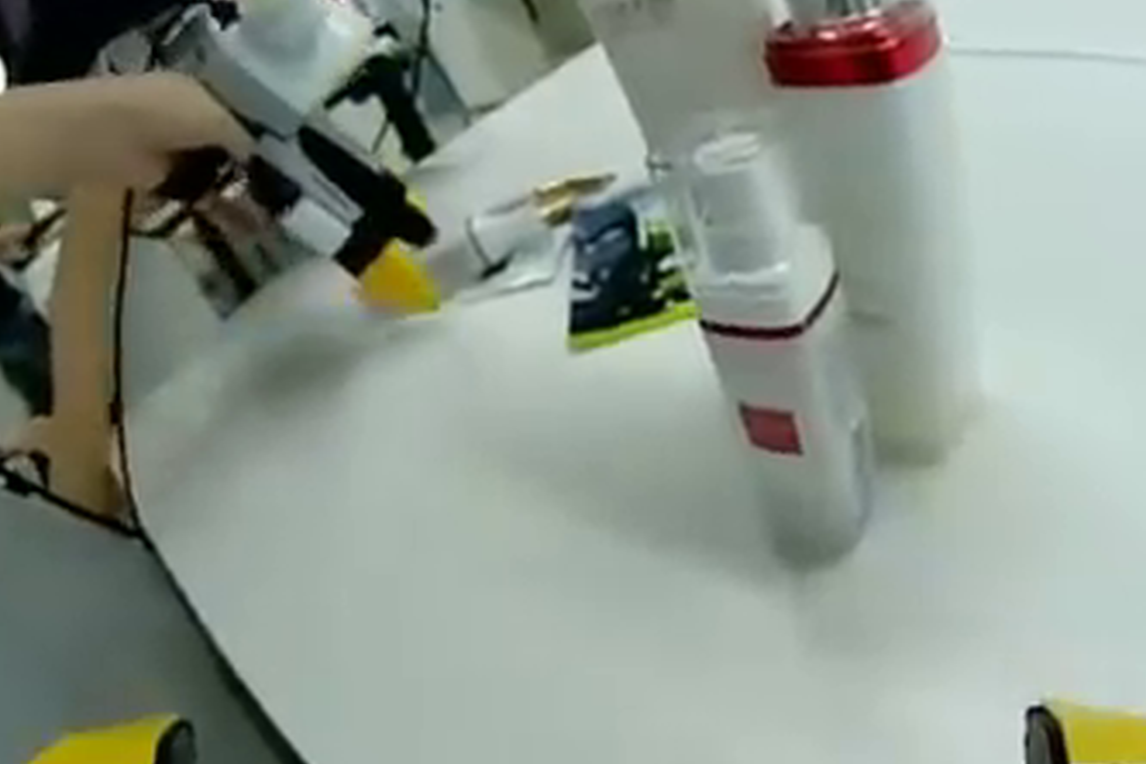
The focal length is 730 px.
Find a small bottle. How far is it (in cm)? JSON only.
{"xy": [762, 266], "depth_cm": 14.9}
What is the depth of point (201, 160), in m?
0.330
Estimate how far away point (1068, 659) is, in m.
0.149
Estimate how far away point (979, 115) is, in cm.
36.7
